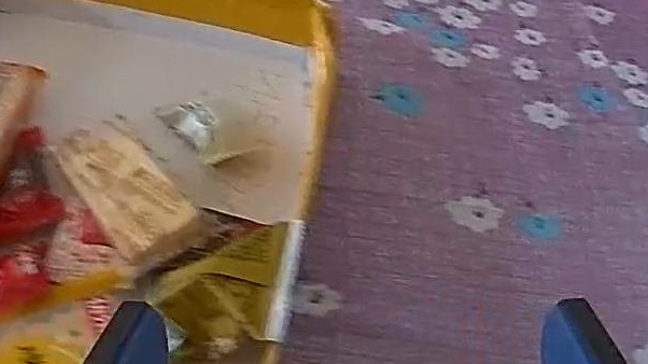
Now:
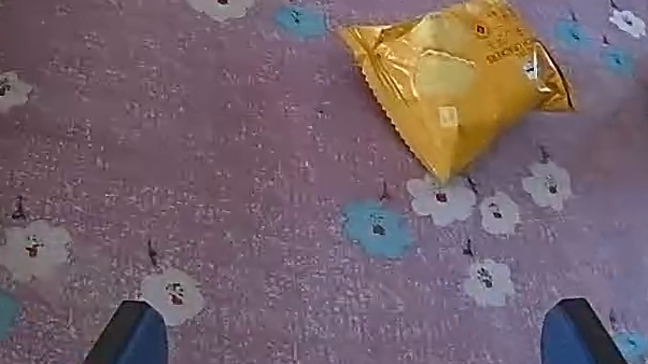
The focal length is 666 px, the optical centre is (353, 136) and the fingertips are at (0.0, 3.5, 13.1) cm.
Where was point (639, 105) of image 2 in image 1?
out of view
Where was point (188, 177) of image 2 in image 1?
[470, 361]
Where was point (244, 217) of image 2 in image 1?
out of view
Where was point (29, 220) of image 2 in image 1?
out of view
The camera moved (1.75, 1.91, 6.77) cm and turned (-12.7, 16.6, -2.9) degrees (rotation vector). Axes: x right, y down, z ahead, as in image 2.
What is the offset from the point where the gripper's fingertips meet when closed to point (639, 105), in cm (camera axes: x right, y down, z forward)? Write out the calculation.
In image 1: out of view, so can't triangulate
Depth ≈ 30.8 cm
Right of the camera ≈ 14.2 cm
Down from the camera ≈ -1.6 cm
From the fingertips = (right, down, depth) - fingertips = (14.2, -1.6, 30.8) - (0.0, 3.5, 13.1) = (14.2, -5.1, 17.7) cm
Would the fingertips close on that exact spot? no
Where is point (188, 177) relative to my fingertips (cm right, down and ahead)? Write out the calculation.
In image 1: (470, 361)
Lens distortion: too large to triangulate
Depth ≈ 19.7 cm
Right of the camera = (x - centre x) · depth / focal length = (188 - 353) · 19.7 / 666 = -4.9 cm
Down from the camera = (y - centre y) · depth / focal length = (177 - 136) · 19.7 / 666 = 1.2 cm
From the fingertips = (right, down, depth) - fingertips = (-4.9, 1.2, 19.7) - (0.0, 3.5, 13.1) = (-4.9, -2.3, 6.6) cm
Would the fingertips close on that exact spot? no
